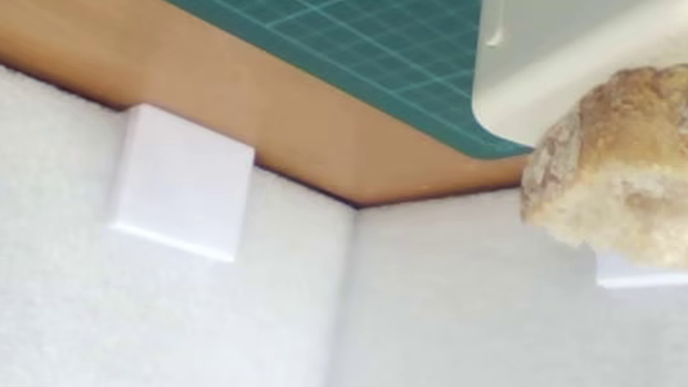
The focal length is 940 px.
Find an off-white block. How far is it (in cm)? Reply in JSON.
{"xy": [184, 166], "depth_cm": 53.4}
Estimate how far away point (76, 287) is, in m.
0.491
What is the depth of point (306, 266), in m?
0.605
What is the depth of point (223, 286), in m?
0.555
